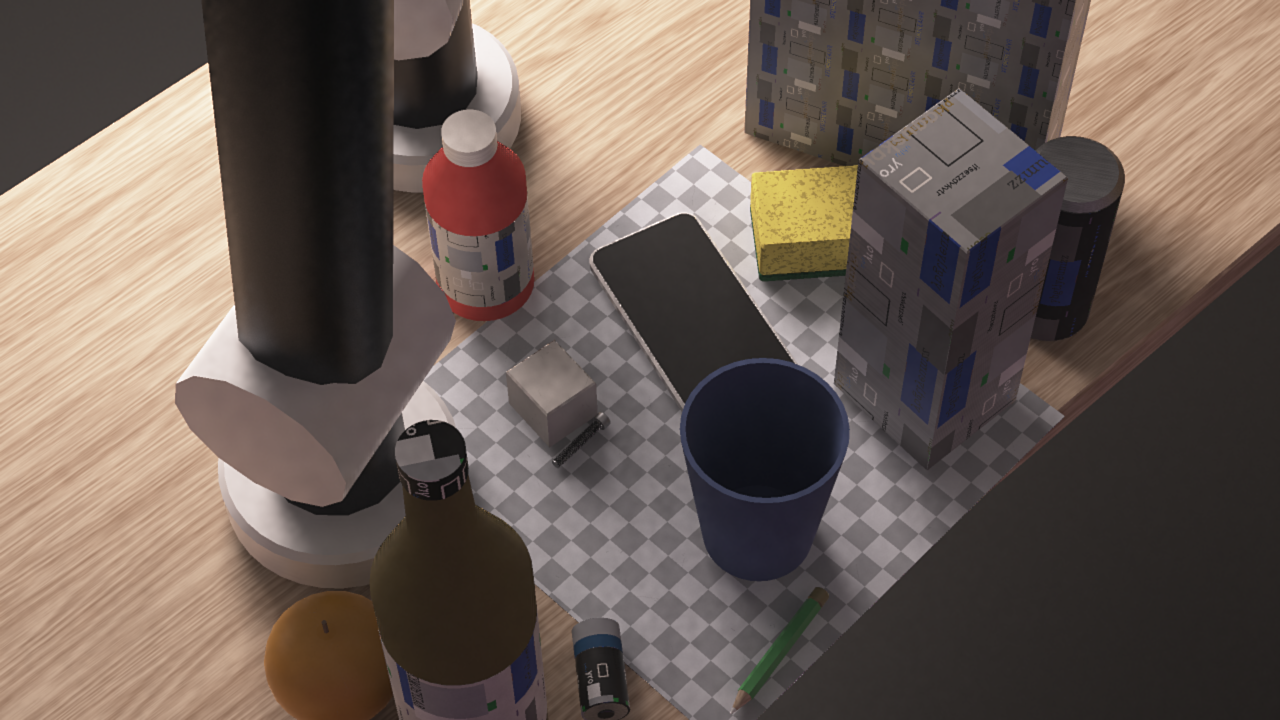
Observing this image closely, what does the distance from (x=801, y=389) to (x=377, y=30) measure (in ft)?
1.263

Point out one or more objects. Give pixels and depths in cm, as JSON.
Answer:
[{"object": "bolt", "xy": [582, 439], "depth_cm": 133.1}, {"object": "bottle", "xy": [478, 220], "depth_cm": 130.0}]

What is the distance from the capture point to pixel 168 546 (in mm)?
1304

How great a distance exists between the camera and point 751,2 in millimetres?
1358

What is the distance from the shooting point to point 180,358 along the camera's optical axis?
4.503ft

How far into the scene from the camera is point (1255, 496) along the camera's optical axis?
2.117m

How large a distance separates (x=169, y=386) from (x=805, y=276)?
381mm

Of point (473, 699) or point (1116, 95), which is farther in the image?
point (1116, 95)

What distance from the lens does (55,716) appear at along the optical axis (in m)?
1.248

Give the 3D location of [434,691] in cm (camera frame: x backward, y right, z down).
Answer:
(-110.0, -9.7, 15.6)

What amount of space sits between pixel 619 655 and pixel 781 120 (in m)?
0.373

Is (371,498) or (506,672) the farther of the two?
(371,498)

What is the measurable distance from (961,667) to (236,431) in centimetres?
99.3

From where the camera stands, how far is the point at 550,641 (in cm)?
126.9

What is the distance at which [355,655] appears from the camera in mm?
1197

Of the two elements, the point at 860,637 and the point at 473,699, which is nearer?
the point at 473,699

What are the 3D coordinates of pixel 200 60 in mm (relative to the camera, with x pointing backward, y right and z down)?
(-2411, -454, -309)

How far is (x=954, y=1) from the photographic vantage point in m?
1.287
